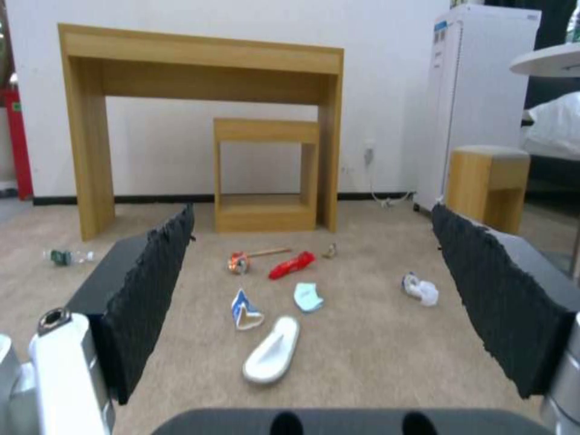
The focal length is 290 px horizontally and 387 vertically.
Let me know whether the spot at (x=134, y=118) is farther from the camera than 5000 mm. no
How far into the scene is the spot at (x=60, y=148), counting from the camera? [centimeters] About 191.7 cm.
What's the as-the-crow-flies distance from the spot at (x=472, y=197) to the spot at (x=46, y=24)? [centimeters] I get 265.2 cm.
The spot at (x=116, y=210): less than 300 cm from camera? yes
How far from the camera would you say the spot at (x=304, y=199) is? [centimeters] I'd say 185.0 cm.
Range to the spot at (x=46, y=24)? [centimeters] The spot at (x=46, y=24) sits about 178.8 cm away.
